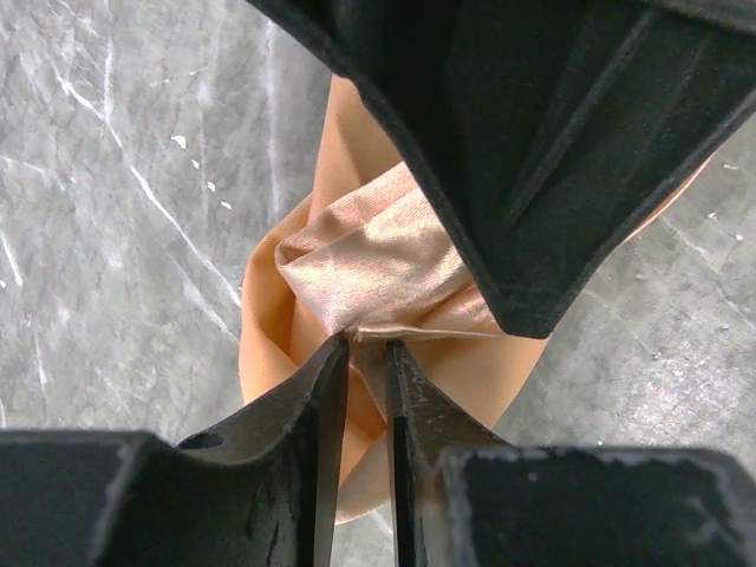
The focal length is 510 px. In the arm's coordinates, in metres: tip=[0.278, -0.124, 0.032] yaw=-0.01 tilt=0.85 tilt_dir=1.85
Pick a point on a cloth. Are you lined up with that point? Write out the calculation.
Cloth: pixel (354, 272)
Going straight down, the gripper lands at: (365, 346)
Error right in the image ≈ 0.003 m
Error up in the image ≈ 0.023 m
Image right, in the arm's axes = (cos(yaw), sin(yaw)) = (cos(-0.01), sin(-0.01)) = (1.000, -0.010)
Image up, in the arm's axes = (-sin(yaw), cos(yaw)) = (0.010, 1.000)
Move = error right × image right + error up × image up = 0.003 × (1.000, -0.010) + 0.023 × (0.010, 1.000) = (0.003, 0.023) m
New position = tip + move = (0.278, -0.124) + (0.003, 0.023) = (0.281, -0.101) m
Distance to move = √(0.003² + 0.023²) = 0.023 m
Lined up (within 0.02 m)? 0.023 ≥ 0.02, so no
